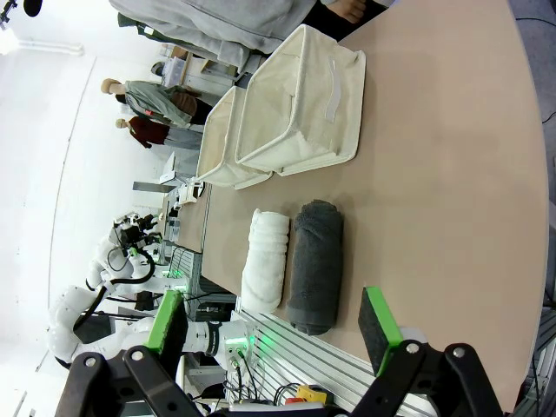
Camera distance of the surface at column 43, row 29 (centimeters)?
Roughly 345.8 centimeters from the viewpoint.
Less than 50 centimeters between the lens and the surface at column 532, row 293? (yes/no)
Yes.
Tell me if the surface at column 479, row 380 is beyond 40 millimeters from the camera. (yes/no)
Yes.
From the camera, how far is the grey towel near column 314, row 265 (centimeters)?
Roughly 46.8 centimeters.
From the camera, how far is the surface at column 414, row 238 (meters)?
0.381 meters, roughly.
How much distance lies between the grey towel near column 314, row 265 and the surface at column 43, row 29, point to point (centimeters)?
586.4 centimeters
